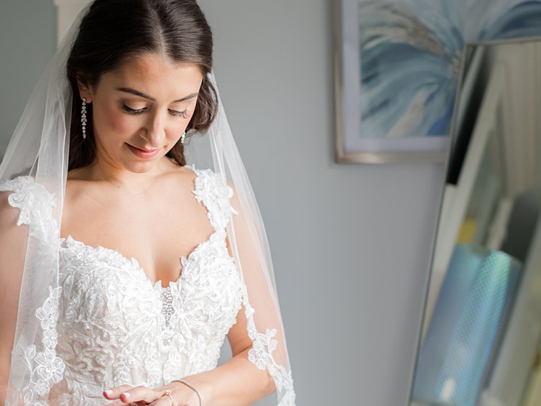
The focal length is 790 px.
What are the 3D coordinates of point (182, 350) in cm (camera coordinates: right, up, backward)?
(-17, -28, -151)

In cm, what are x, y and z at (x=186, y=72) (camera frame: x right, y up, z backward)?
(-16, 25, -150)

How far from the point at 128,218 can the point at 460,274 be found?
102 cm

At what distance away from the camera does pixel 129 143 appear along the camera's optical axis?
5.01 ft

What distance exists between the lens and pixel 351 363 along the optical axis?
2331 mm

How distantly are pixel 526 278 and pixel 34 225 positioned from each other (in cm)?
129

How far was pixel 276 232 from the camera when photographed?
7.69 feet

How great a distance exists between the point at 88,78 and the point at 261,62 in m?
0.88

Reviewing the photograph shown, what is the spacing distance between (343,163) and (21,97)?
0.98m

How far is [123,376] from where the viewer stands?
1467mm

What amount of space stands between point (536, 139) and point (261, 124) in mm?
785

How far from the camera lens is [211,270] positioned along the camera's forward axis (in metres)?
1.54

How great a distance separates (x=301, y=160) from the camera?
233 cm

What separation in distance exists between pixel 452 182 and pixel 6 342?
129 cm

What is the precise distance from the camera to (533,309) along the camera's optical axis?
6.81 ft

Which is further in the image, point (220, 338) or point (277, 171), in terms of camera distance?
point (277, 171)

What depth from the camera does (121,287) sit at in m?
1.44

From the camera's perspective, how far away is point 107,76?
4.91 feet

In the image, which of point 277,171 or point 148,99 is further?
point 277,171

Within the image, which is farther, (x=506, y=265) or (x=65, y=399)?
(x=506, y=265)

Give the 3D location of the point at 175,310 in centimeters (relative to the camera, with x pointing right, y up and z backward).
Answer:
(-18, -20, -149)
